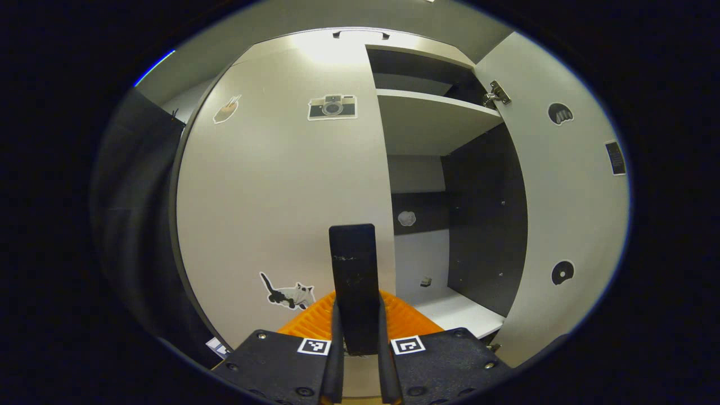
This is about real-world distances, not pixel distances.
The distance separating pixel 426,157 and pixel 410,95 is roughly 12 inches.
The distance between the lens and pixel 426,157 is 18 inches.
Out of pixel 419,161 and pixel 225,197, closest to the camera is pixel 225,197.
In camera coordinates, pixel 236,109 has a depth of 6 inches.
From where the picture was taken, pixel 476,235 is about 14 inches away.
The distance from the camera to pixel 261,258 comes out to 6 inches.
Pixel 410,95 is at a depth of 8 inches.
